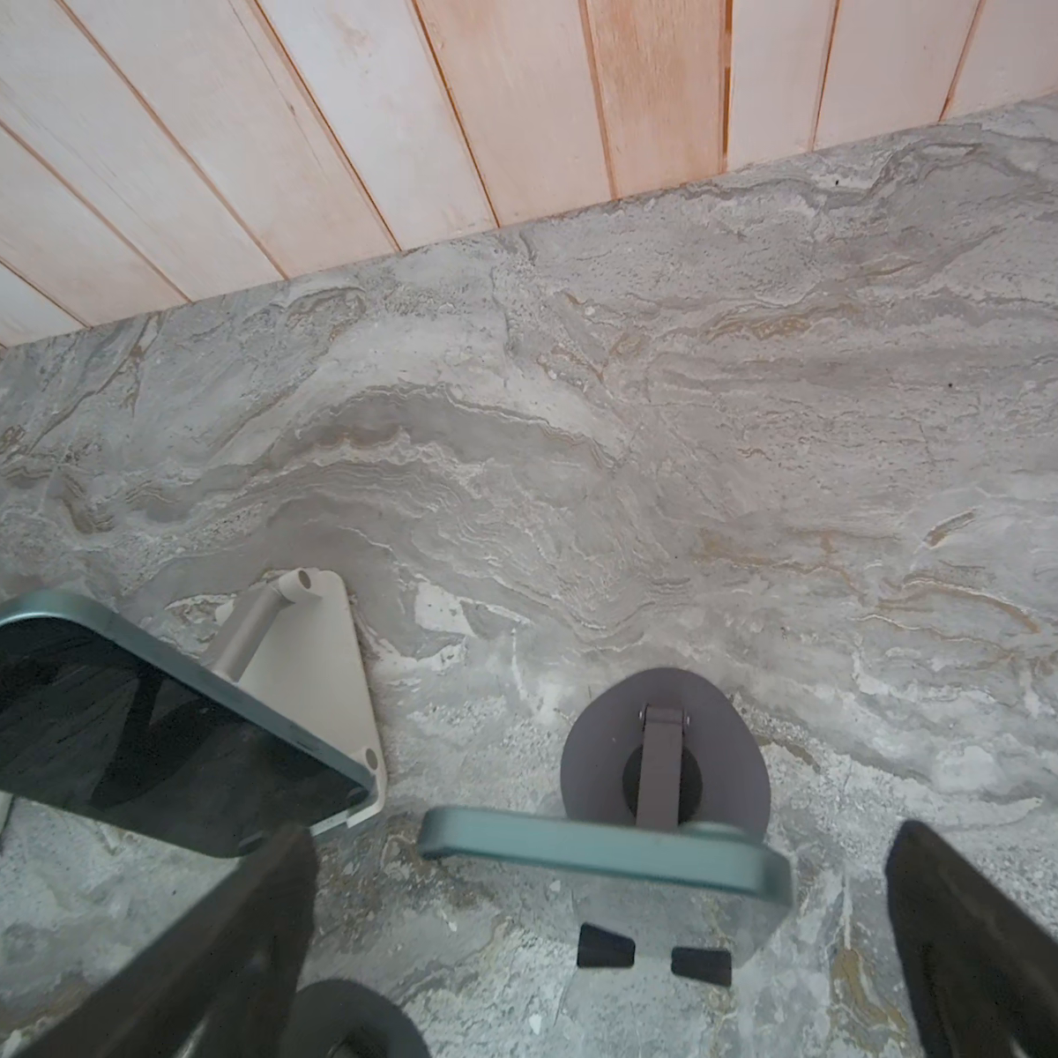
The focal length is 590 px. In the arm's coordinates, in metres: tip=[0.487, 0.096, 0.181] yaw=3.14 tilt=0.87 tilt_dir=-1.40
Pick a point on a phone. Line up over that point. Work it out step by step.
Phone: pixel (527, 847)
Going straight down, the gripper lands at: (604, 847)
Offset right in the picture ≈ -0.014 m
Offset up in the picture ≈ 0.000 m
Picture right, in the arm's axes = (cos(yaw), sin(yaw)) = (cos(3.14), sin(3.14)) = (-1.000, 0.002)
Picture up, in the arm's axes = (-sin(yaw), cos(yaw)) = (-0.002, -1.000)
Move = offset right * picture right + offset up * picture up = -0.014 * (-1.000, 0.002) + 0.000 * (-0.002, -1.000) = (0.014, 0.000) m
Goal = tip + move = (0.487, 0.096) + (0.014, 0.000) = (0.501, 0.096) m
Length of the move = sqrt(0.014^2 + 0.000^2) = 0.014 m
Lined up before moving (within 0.02 m)? 0.014 < 0.02, so yes
